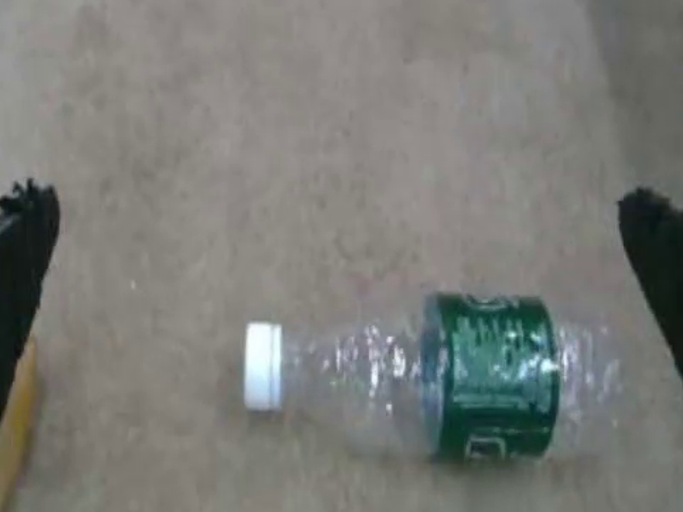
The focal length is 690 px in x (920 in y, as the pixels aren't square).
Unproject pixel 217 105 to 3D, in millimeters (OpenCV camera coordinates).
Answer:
(-83, -75, 450)

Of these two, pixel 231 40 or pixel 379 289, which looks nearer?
pixel 379 289

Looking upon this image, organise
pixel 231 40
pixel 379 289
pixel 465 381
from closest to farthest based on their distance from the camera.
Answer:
pixel 465 381, pixel 379 289, pixel 231 40

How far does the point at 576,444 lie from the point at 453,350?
0.239ft

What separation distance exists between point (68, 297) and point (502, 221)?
0.26m

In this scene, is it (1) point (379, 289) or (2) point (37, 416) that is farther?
(1) point (379, 289)

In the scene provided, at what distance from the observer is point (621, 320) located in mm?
407

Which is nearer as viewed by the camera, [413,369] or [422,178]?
[413,369]

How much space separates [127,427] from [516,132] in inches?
11.46

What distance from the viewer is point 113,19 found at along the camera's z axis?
1.576 feet

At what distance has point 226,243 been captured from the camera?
15.63 inches

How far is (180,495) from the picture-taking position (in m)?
0.32

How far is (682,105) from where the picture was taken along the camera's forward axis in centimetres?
50.5

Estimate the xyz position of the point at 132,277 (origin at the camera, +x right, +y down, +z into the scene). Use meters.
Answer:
(-0.117, 0.009, 0.378)

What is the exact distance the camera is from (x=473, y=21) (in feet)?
1.73

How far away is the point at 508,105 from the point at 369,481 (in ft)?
0.78

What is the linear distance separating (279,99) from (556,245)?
190mm

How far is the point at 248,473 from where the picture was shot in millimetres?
333

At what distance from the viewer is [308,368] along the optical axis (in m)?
0.33

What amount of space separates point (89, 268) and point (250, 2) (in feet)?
0.69

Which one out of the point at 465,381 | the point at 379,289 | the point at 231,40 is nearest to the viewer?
the point at 465,381

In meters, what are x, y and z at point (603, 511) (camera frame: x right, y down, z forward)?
(0.126, 0.093, 0.349)

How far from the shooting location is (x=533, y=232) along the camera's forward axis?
431 mm
